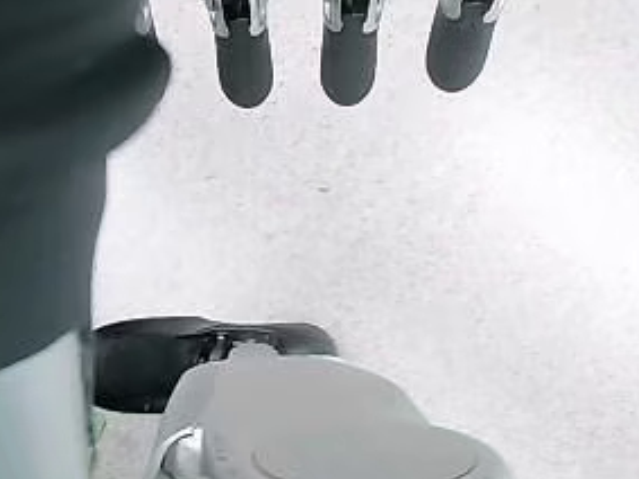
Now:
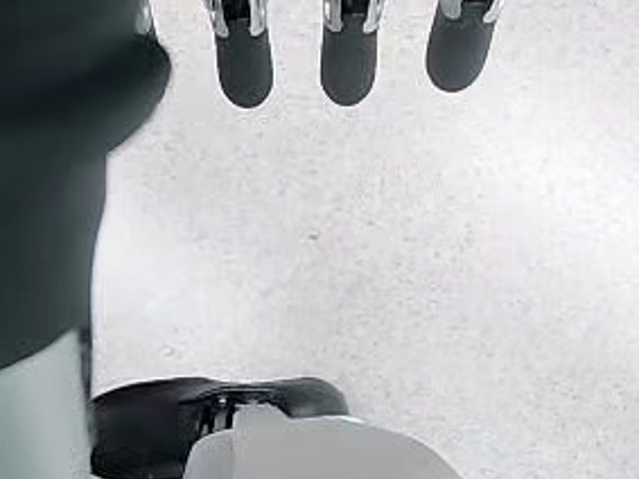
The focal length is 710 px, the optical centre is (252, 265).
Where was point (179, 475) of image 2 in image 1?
[167, 404]
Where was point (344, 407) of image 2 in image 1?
[334, 351]
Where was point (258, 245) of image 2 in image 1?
[268, 191]
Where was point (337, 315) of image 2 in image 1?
[337, 267]
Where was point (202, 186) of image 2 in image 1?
[219, 128]
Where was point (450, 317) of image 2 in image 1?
[445, 281]
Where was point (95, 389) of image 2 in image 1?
[95, 313]
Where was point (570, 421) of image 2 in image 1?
[545, 390]
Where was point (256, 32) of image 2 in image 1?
on the gripper
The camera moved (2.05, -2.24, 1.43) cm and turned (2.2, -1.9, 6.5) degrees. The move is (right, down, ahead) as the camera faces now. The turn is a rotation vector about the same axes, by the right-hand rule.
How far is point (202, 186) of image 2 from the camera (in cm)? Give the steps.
Match in image 1: (219, 128)
Lens distortion: small
Corrected for the turn = (219, 128) rotated by (-2.2, 1.9, -6.5) degrees = (229, 159)
Shift in x = 229 - 202 = 27 px
Pixels from centre = 229 - 252 = -23 px
Depth = (focal length * move right - pixels from centre * move ahead) / shift = (710 * 2.05 - (-23) * 1.43) / 27 = (1455.5 - (-32.89)) / 27 = 1488.39 / 27 = 55.1 cm
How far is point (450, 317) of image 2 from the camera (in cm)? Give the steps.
Match in image 1: (445, 281)
Lens distortion: small
Corrected for the turn = (445, 281) rotated by (-2.2, 1.9, -6.5) degrees = (473, 285)
Shift in y = 285 - 317 = -32 px
Pixels from centre = 285 - 265 = 20 px
Depth = (focal length * move down - pixels from centre * move ahead) / shift = (710 * (-2.24) - 20 * 1.43) / (-32) = (-1590.4 - 28.6) / (-32) = -1619 / (-32) = 50.6 cm
